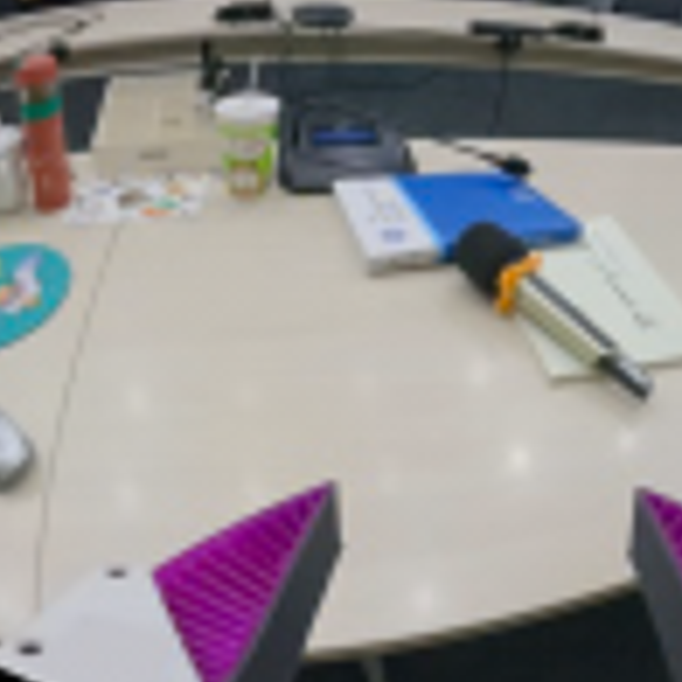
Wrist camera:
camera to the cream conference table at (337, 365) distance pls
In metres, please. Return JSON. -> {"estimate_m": 0.597}
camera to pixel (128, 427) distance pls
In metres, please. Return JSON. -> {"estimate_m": 0.528}
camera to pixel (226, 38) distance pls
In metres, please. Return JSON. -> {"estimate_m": 1.749}
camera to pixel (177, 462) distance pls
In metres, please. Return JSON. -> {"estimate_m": 0.500}
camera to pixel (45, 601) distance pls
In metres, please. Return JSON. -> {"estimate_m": 0.387}
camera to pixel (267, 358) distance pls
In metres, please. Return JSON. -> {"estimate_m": 0.601}
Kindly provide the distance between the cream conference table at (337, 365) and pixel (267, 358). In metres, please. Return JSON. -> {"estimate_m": 0.069}
